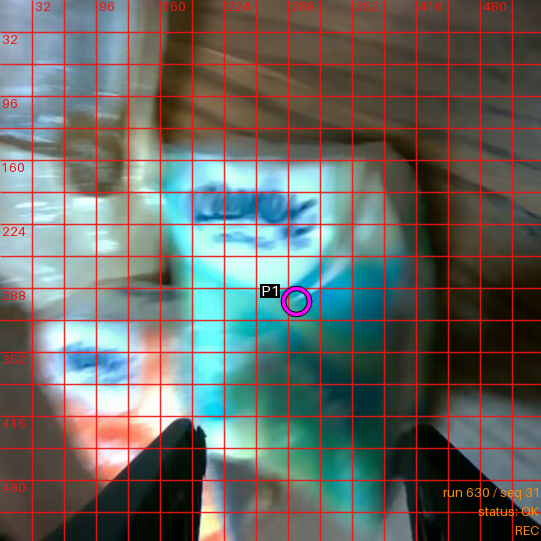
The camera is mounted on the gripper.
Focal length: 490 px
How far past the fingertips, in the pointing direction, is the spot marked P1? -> 0.2in.
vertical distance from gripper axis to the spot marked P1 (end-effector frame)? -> Up by 1.2in.
